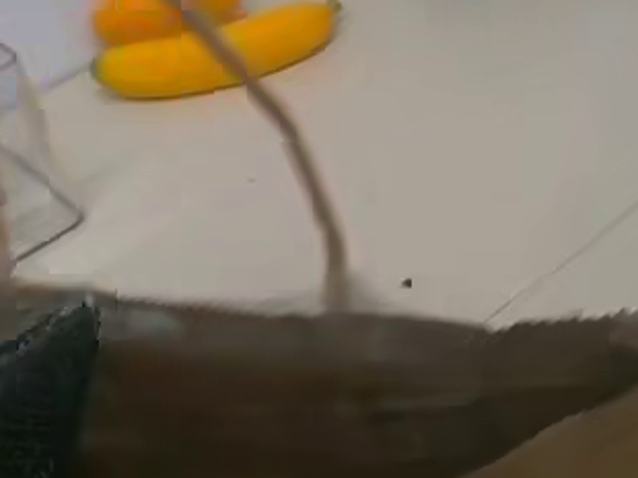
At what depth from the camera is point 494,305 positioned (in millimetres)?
322

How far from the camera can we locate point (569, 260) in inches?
13.11

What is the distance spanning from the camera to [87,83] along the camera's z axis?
1.885 ft

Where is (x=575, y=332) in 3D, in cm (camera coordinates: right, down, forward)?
(3.4, 1.3, 10.8)

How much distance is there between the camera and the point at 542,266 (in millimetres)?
334

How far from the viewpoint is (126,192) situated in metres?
0.450

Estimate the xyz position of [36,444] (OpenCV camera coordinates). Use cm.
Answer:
(-2.9, 2.1, 8.2)

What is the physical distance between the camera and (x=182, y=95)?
528 millimetres

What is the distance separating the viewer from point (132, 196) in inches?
17.52

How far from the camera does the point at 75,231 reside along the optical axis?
430 millimetres

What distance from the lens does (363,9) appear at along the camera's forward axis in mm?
581
